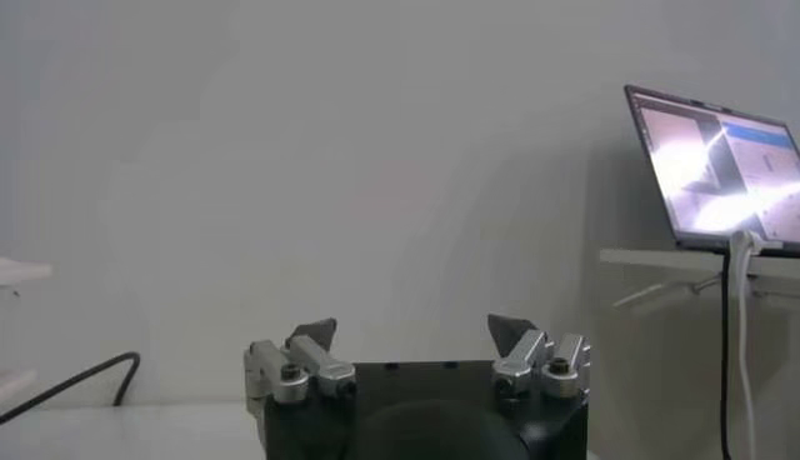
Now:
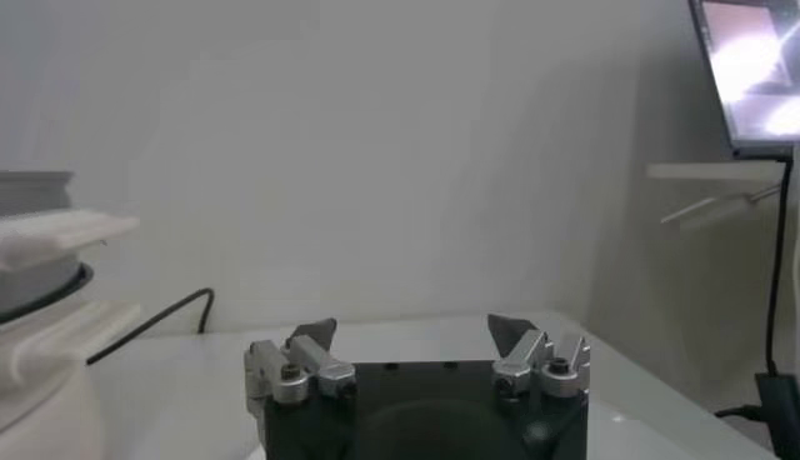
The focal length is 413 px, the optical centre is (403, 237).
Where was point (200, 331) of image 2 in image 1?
[116, 404]
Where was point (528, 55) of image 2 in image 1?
[488, 139]
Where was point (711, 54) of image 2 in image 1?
[652, 153]
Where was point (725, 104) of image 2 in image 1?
[666, 198]
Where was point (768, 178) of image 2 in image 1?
[708, 268]
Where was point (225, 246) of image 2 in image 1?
[160, 307]
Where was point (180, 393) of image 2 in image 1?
out of view
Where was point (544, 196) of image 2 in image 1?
[501, 274]
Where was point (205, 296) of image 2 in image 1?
[129, 362]
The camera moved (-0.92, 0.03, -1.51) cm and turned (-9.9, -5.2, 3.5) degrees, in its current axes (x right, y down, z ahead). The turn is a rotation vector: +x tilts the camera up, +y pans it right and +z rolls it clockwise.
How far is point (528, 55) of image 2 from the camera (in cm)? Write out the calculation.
Match in image 1: (488, 139)
Lens distortion: small
With the camera's turn undone = (488, 139) rotated by (9.9, 5.2, -3.5) degrees = (525, 49)
Shift in y = 49 - 55 = -6 px, too small to triangulate
Estimated depth ≈ 57.4 cm
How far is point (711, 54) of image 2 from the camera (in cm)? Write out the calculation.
Match in image 1: (652, 153)
Lens distortion: small
With the camera's turn undone = (652, 153) rotated by (9.9, 5.2, -3.5) degrees = (714, 48)
Shift in y = 48 - 54 = -6 px, too small to triangulate
Estimated depth ≈ 54.2 cm
